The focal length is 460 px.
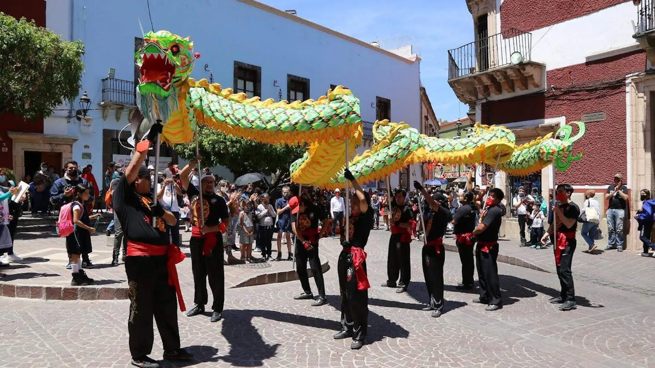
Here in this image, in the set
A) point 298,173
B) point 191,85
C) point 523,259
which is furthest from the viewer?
point 523,259

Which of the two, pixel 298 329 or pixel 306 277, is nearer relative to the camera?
pixel 298 329

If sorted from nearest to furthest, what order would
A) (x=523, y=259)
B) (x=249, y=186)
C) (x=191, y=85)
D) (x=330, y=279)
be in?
(x=191, y=85) < (x=330, y=279) < (x=523, y=259) < (x=249, y=186)

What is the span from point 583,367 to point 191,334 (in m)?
3.87

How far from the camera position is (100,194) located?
16.2 metres

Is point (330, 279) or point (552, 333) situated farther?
point (330, 279)

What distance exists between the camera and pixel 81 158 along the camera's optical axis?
1769 centimetres

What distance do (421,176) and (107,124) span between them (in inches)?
703

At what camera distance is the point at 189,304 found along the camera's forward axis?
6258 millimetres

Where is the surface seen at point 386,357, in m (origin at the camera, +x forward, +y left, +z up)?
(4.38, -0.56, -1.65)

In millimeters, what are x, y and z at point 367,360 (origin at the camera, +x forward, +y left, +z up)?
(4301, -373, -1655)

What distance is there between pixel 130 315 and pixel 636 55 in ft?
42.1

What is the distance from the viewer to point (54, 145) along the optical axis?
16938 millimetres

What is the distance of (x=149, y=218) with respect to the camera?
13.2ft

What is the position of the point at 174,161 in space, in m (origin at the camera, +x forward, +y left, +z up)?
(20.12, 6.71, 1.00)

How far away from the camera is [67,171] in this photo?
930 centimetres

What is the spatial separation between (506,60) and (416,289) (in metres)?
9.86

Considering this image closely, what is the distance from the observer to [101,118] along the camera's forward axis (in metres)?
18.2

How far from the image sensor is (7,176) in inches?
487

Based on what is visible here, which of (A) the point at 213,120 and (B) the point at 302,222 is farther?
(B) the point at 302,222

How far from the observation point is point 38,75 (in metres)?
12.0

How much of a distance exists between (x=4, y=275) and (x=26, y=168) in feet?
38.3

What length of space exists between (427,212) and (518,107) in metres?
7.92
